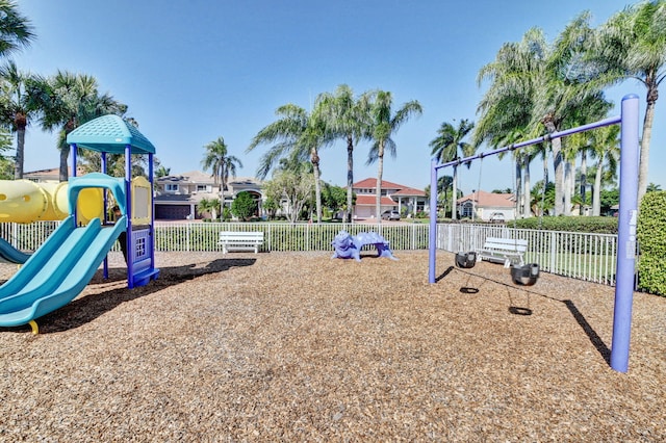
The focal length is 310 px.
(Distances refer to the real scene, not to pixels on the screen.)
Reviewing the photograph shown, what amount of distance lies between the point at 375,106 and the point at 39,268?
18.9 metres

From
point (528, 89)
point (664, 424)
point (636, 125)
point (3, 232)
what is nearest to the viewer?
point (664, 424)

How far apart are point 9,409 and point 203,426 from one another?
1668 millimetres

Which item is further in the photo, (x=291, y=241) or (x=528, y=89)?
(x=528, y=89)

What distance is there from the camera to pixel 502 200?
183ft

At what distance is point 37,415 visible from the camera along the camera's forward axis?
8.10ft

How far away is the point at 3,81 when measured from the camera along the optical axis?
15812 millimetres

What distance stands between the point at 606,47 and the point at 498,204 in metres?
44.1

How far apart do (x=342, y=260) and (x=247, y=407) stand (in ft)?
26.1

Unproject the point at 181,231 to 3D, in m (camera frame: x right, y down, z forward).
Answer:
(-6.17, 0.40, 12.73)

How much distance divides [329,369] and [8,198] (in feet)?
24.4

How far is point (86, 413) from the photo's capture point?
2500 millimetres

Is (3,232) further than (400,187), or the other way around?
(400,187)

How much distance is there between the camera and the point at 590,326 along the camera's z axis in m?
4.53

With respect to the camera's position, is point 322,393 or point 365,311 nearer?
point 322,393

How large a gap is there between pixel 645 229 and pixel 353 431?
731 cm

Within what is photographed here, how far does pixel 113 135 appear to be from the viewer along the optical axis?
645 cm

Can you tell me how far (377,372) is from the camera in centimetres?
316

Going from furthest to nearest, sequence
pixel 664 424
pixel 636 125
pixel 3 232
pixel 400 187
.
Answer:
pixel 400 187 > pixel 3 232 > pixel 636 125 > pixel 664 424

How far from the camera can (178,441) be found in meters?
2.19

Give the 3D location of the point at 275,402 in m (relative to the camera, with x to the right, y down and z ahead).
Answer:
(-0.49, 1.54, 2.65)

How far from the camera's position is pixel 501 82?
1784 cm

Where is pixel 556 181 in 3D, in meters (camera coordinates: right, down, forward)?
(13.06, -2.34, 18.30)
